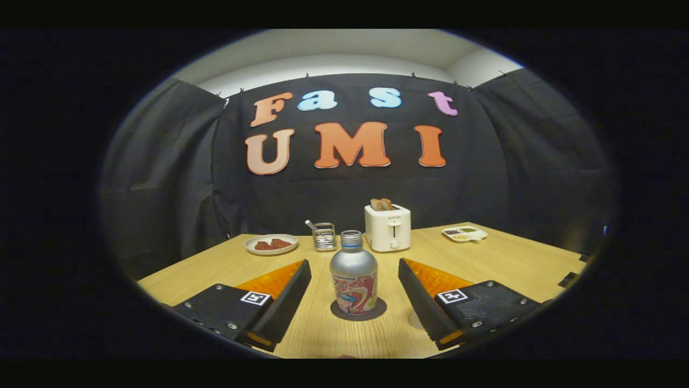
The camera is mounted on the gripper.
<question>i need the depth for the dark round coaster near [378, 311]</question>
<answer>0.236 m</answer>
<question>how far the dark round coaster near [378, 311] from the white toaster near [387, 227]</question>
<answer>0.281 m</answer>
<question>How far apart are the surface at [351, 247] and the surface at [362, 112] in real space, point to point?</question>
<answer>0.773 m</answer>
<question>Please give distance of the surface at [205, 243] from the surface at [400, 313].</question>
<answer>1.007 m</answer>
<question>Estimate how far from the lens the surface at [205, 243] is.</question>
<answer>0.712 m</answer>
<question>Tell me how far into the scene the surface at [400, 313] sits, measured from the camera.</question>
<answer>0.221 m</answer>
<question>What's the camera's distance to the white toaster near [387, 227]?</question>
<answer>0.480 m</answer>
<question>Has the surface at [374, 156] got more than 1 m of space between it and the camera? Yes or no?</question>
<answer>no</answer>
